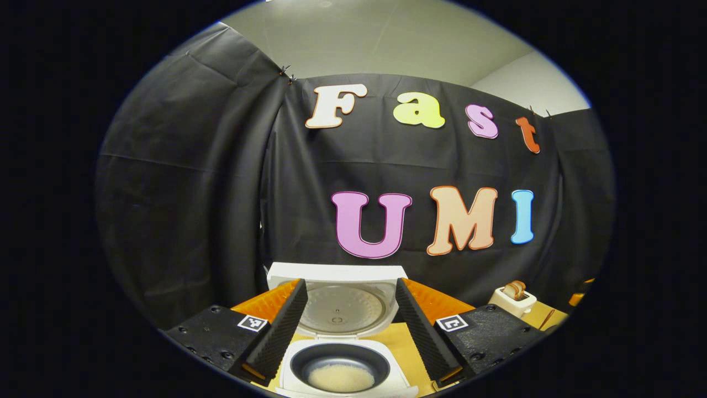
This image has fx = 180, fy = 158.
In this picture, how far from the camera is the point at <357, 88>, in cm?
72.6 centimetres.

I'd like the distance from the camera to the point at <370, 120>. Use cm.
69.6 centimetres.

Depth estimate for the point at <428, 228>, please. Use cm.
62.1 centimetres.

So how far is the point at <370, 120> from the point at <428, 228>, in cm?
56.5 centimetres.

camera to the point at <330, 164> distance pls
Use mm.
705 millimetres.

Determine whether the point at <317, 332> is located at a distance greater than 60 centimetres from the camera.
No.

